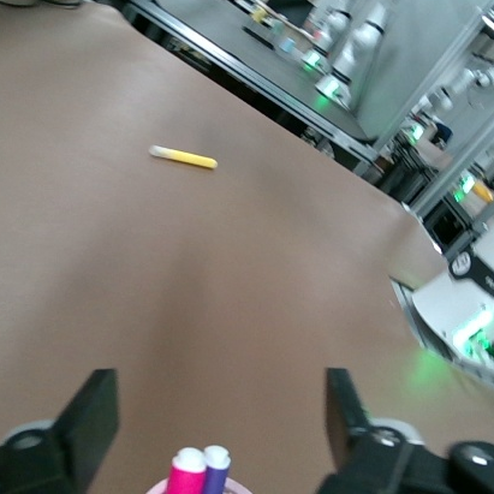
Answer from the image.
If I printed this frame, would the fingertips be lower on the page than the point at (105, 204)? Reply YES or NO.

YES.

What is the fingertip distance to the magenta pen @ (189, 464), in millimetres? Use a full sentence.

Right now, the magenta pen @ (189, 464) is 34 mm from the gripper tips.

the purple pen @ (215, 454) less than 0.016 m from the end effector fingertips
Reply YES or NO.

NO

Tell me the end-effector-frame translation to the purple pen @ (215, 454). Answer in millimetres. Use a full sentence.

In the end effector's own frame, reaching the purple pen @ (215, 454) takes a move of 3 mm left, 35 mm down and 14 mm forward.

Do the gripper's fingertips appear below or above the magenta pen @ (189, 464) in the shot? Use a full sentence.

In the shot, the gripper's fingertips are above the magenta pen @ (189, 464).

